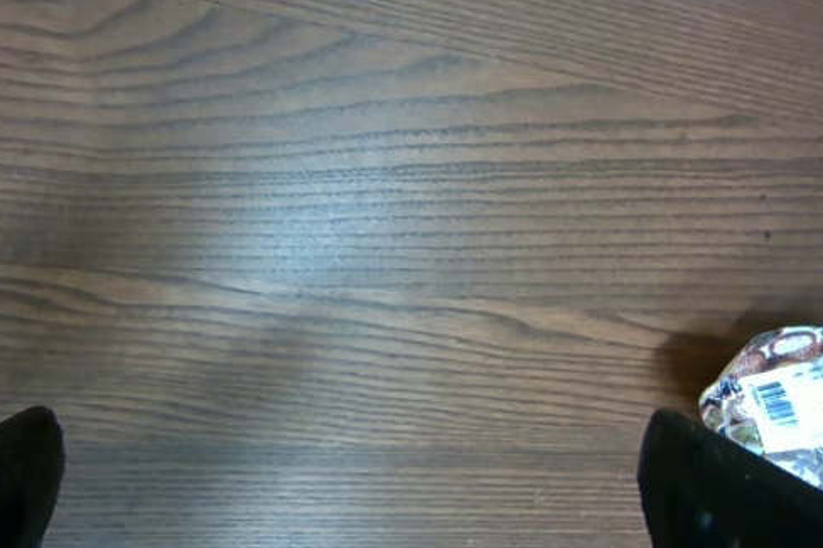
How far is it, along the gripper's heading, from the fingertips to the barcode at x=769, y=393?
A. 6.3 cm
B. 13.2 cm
B

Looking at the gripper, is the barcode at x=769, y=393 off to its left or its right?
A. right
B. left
A

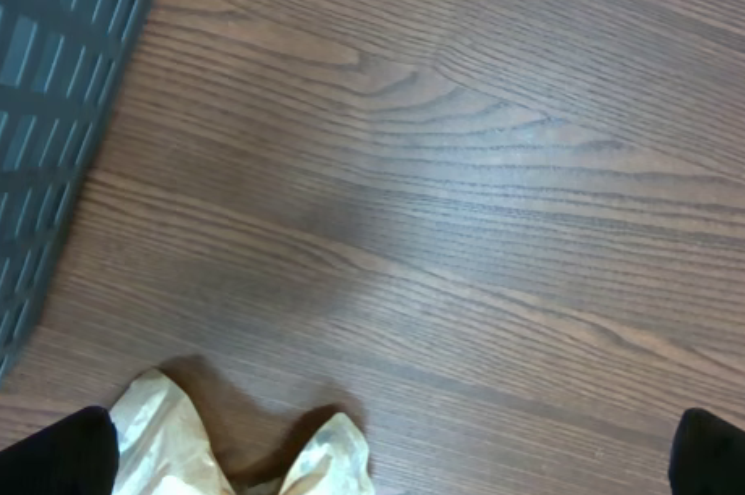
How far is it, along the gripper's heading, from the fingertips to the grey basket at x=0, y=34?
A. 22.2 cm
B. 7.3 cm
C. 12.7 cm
C

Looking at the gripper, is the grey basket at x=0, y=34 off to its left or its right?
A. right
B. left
B

